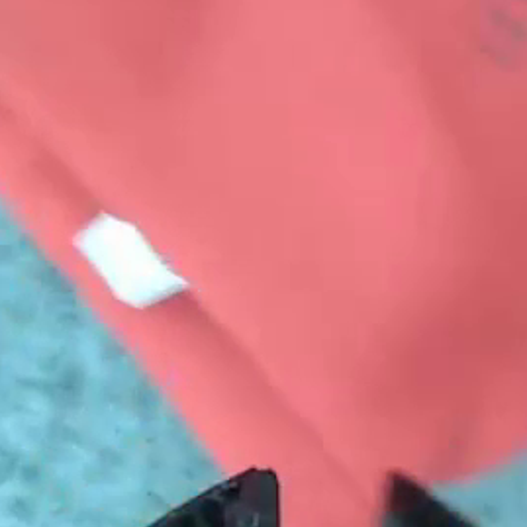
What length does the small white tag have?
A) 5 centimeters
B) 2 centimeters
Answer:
B)
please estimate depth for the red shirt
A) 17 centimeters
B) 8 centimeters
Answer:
A)
